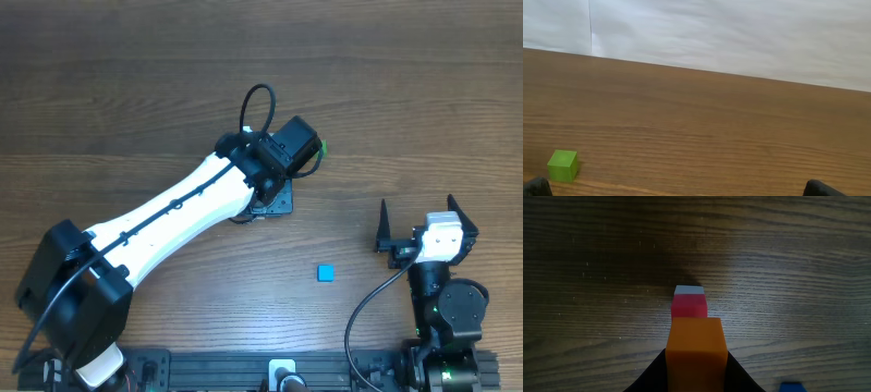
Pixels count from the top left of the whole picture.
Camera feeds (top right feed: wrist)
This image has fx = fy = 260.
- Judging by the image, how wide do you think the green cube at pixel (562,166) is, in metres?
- Roughly 0.034 metres.
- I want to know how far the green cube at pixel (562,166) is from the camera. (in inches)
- I'd estimate 11.7 inches.
